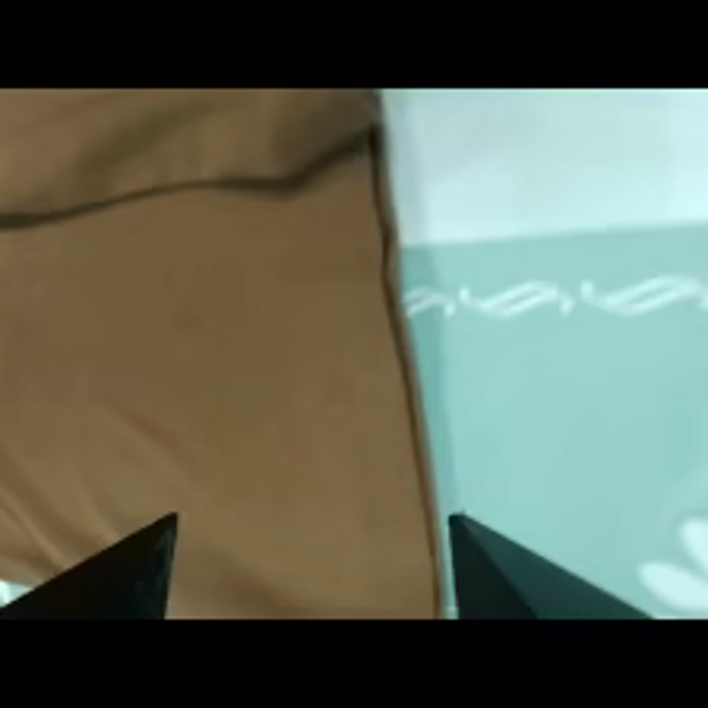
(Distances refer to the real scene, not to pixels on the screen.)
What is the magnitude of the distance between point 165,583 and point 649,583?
0.497 feet

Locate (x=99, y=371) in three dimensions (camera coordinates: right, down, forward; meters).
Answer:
(-0.094, -0.010, 0.329)

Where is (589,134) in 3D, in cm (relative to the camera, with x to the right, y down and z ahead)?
(7.4, -6.8, 19.0)

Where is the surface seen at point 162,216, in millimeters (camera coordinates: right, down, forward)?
(-55, -67, 275)

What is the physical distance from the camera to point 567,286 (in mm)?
208

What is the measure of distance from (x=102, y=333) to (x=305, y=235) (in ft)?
0.39

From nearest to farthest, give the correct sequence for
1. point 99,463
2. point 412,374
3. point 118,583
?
point 118,583 → point 412,374 → point 99,463

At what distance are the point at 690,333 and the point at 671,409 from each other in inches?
0.91

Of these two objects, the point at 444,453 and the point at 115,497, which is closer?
the point at 444,453

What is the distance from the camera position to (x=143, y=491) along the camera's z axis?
1.116 feet

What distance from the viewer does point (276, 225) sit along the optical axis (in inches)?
9.85

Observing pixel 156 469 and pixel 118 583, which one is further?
pixel 156 469

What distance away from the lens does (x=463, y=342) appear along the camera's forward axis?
232 millimetres

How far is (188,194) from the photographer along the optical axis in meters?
0.27

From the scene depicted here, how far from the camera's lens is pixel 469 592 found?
17.9 centimetres

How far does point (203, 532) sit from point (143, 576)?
0.16 metres

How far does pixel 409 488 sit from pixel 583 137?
0.431ft

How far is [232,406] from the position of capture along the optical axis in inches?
11.59

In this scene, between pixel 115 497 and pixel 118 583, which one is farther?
pixel 115 497

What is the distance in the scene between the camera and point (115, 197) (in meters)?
0.28

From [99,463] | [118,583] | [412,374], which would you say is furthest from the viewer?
[99,463]

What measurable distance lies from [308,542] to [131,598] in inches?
5.88

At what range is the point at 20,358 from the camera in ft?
1.16
